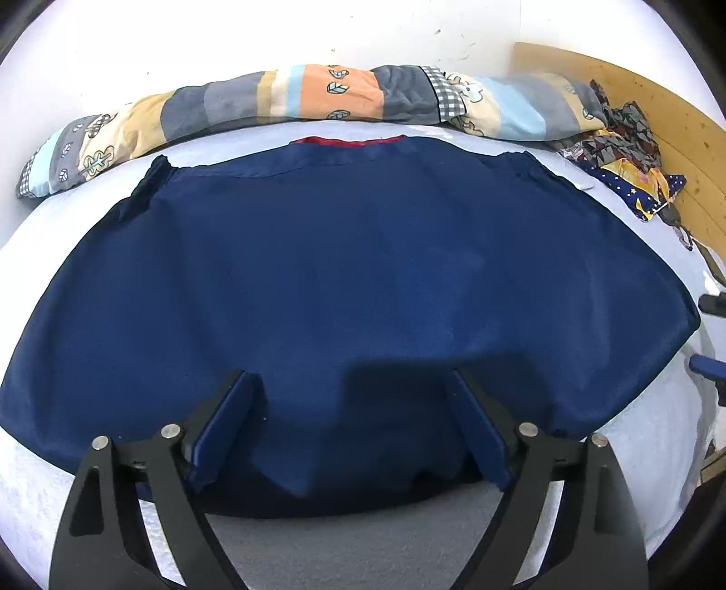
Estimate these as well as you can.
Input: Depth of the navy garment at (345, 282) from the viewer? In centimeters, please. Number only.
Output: 14.0
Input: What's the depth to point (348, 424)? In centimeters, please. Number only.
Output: 9.5
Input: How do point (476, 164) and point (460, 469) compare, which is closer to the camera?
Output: point (460, 469)
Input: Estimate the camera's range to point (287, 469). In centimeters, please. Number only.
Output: 8.3
